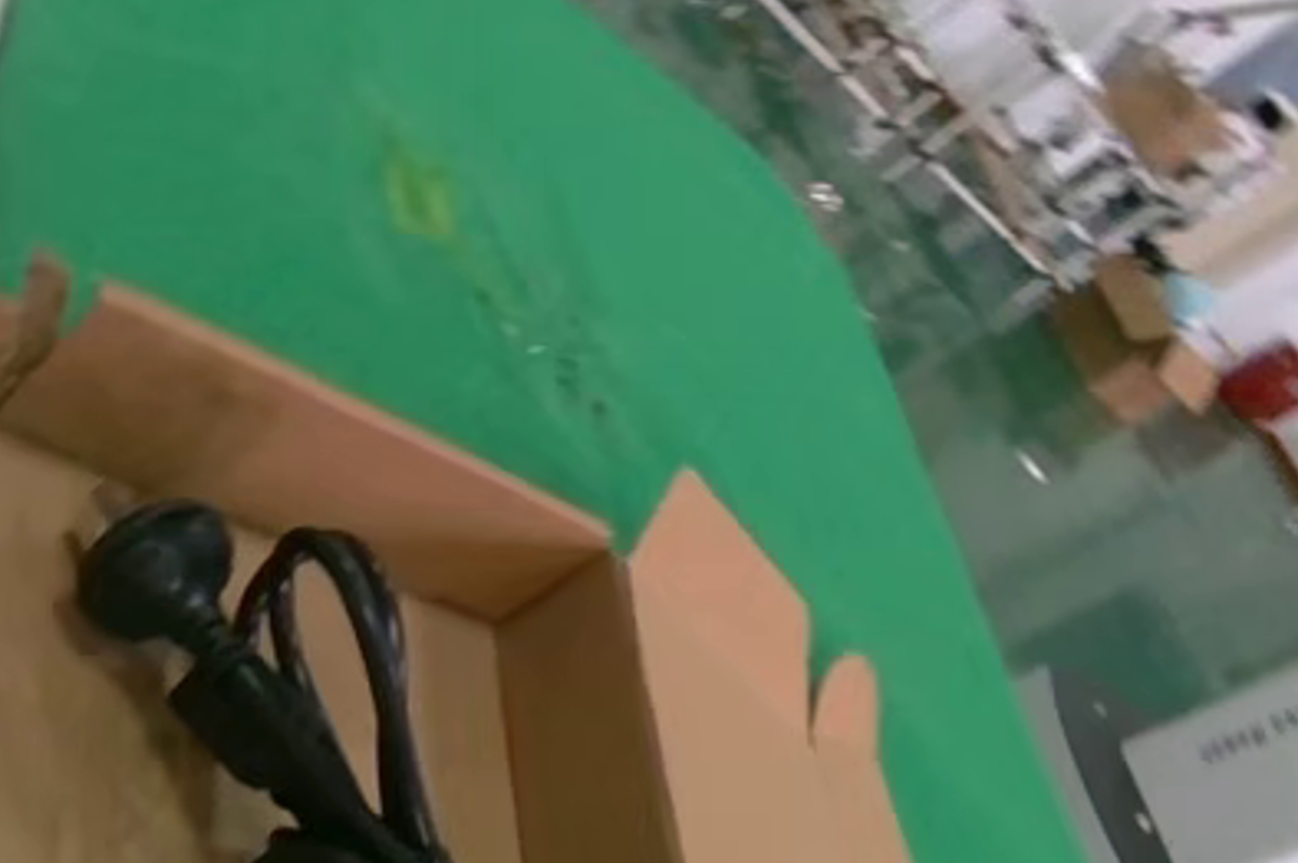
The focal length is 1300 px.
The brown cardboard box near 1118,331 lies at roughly 5150 millimeters from the camera.
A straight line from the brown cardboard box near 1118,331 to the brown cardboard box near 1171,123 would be 854 millimeters long.
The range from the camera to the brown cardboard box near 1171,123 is 4732 millimeters.
